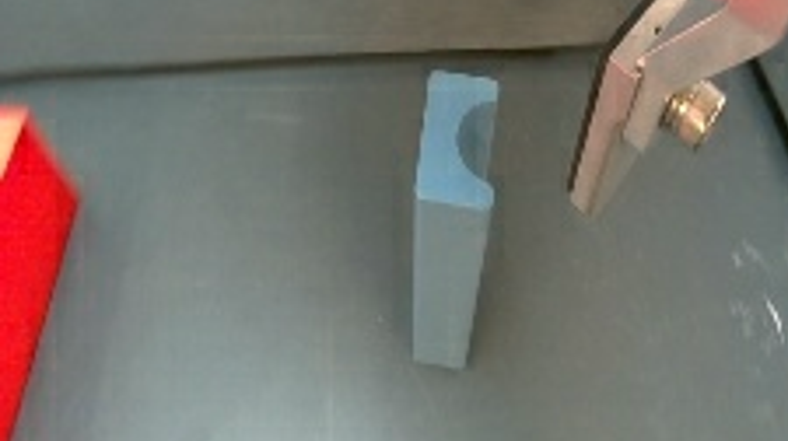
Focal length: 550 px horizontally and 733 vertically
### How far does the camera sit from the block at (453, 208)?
0.16 meters

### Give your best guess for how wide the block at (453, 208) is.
0.02 meters

